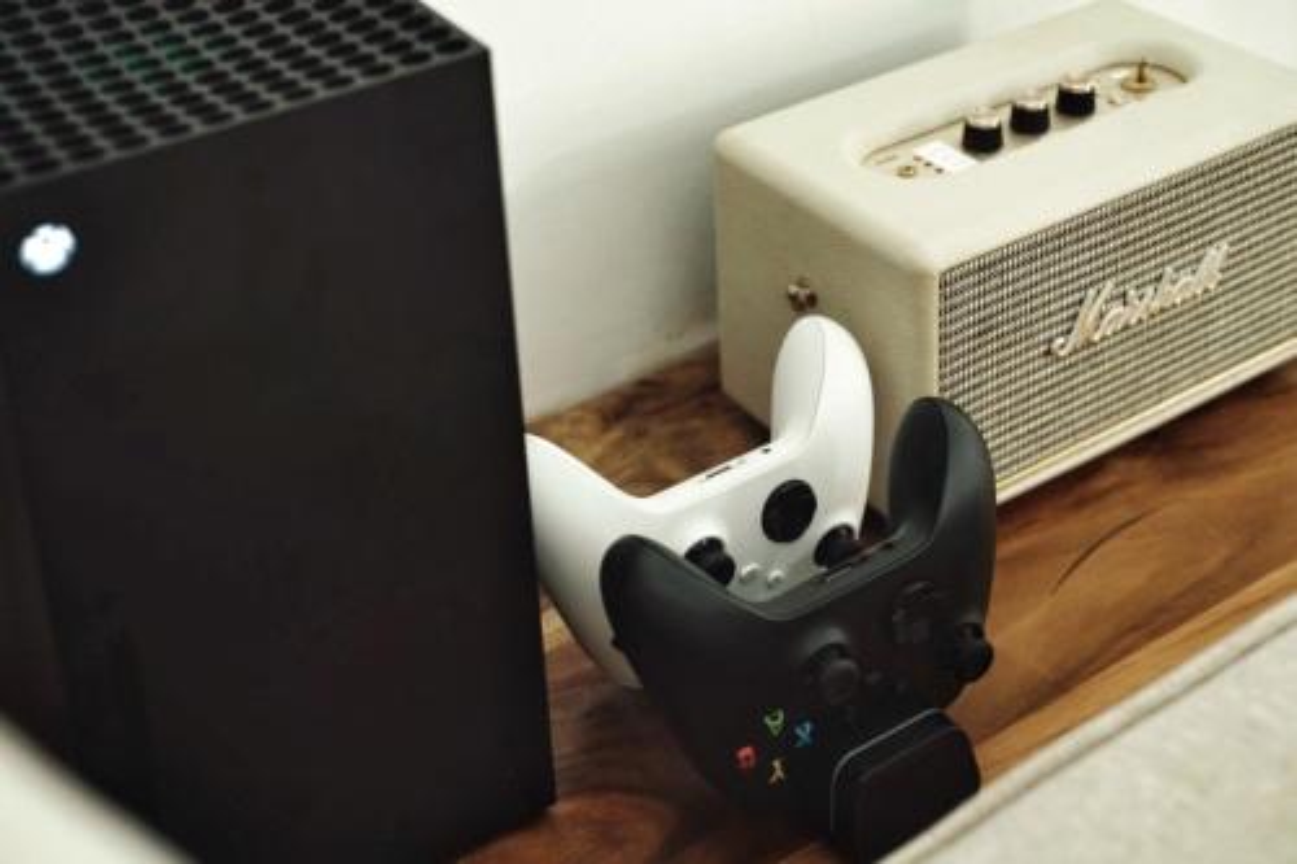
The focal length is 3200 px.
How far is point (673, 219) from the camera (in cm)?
152.9
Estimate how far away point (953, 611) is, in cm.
126.0
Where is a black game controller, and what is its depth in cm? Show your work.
Position in the image: (831, 655)
Edge pixels: (701, 769), (992, 515)
Size in the image = √((992 - 701)² + (769 - 515)²) = 386 px
Real size ≈ 14.9 cm
Depth = focal length × real size / size in the image = 3200 × 14.9 / 386 = 123.5 cm
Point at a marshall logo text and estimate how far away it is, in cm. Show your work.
Position in the image: (1140, 302)
Edge pixels: (1051, 346), (1228, 258)
Size in the image = √((1228 - 1051)² + (346 - 258)²) = 198 px
Real size ≈ 8.7 cm
Depth = focal length × real size / size in the image = 3200 × 8.7 / 198 = 140.6 cm
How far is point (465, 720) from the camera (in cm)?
123.3
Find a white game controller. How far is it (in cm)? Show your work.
Position in the image: (725, 502)
Edge pixels: (546, 587), (872, 419)
Size in the image = √((872 - 546)² + (587 - 419)²) = 367 px
Real size ≈ 15.2 cm
Depth = focal length × real size / size in the image = 3200 × 15.2 / 367 = 132.5 cm
